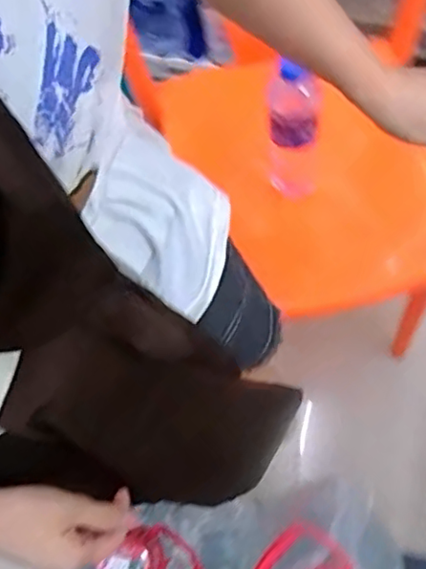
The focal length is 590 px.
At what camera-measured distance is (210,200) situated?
1.513 feet

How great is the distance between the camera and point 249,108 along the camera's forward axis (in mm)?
814

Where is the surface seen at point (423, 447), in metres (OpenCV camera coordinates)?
(0.413, 0.318, 1.102)

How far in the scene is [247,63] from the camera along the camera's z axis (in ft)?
2.632

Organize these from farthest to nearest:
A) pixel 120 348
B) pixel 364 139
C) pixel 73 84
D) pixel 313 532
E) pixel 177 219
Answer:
pixel 364 139
pixel 313 532
pixel 177 219
pixel 120 348
pixel 73 84

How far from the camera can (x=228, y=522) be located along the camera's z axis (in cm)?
77.4

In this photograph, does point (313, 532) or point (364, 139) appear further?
point (364, 139)

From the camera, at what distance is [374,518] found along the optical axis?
0.777 metres

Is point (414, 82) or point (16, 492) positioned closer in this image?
point (16, 492)

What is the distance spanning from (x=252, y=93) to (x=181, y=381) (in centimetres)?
48.8

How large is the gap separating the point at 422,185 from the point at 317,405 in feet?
1.758

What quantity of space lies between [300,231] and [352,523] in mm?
402

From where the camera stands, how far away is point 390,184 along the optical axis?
78.3 centimetres

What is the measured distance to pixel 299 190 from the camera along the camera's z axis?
2.690ft

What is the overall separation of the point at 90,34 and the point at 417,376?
105.7 centimetres

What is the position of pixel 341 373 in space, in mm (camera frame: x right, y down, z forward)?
(267, 185, 1195)

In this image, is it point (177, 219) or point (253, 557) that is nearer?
point (177, 219)

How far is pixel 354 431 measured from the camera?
3.721 feet

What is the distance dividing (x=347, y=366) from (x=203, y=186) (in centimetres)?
82.9

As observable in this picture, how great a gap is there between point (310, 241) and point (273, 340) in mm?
279

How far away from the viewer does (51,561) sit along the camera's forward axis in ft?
1.278

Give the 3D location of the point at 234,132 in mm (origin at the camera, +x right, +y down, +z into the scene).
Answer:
(33, -202, 830)

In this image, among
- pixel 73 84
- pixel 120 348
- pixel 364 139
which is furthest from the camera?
pixel 364 139
